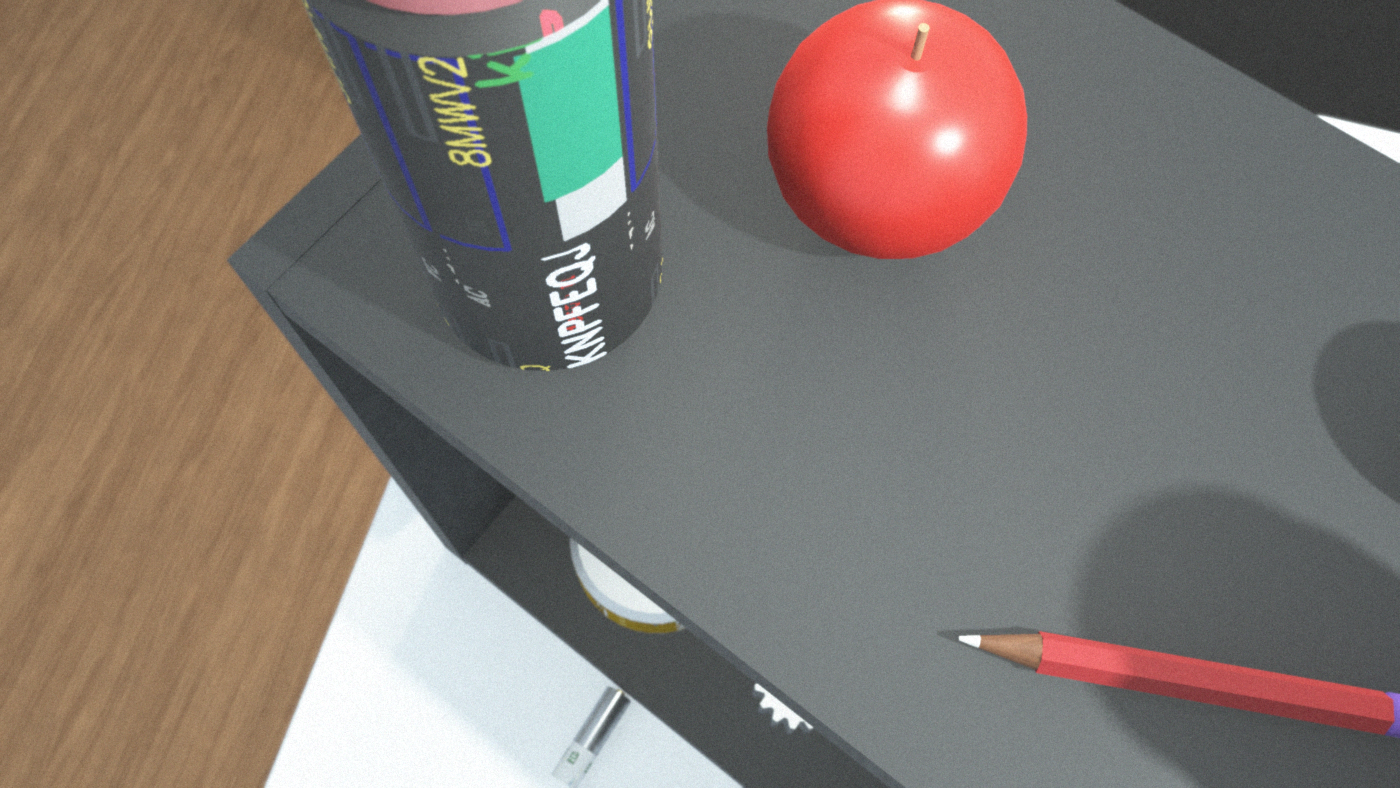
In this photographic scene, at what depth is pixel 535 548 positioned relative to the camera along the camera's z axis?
598 mm

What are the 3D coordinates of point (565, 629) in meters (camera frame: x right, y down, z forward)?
(-0.068, 0.118, 0.582)

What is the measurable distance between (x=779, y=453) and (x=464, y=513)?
0.959 feet

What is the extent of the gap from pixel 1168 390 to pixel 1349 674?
0.08 metres

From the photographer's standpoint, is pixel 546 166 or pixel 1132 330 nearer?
pixel 546 166

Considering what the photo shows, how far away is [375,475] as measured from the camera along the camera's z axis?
4.976 ft

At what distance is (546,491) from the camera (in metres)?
0.30

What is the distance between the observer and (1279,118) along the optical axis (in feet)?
1.13

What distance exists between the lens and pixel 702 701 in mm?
570

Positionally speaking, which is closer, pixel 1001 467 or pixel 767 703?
pixel 1001 467

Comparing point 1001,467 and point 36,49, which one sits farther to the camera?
point 36,49

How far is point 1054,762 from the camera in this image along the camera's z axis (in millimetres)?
275

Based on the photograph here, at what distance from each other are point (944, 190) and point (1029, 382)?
0.06m

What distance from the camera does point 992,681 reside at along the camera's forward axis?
282mm

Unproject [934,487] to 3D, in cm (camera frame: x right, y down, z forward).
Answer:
(6.1, 2.4, 30.0)

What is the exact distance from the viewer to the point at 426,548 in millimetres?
613

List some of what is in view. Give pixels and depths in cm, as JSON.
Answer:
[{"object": "pencil", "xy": [1199, 680], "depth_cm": 27.3}]

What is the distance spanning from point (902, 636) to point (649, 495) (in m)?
0.07
